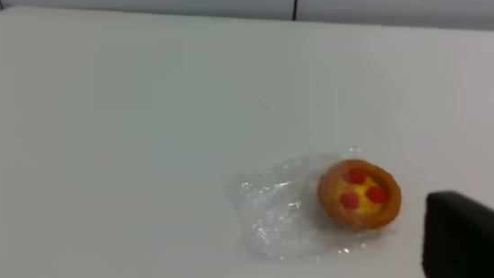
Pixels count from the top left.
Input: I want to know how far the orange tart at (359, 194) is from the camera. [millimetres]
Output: Around 501 mm.
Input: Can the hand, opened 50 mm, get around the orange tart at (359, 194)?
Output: Nope.
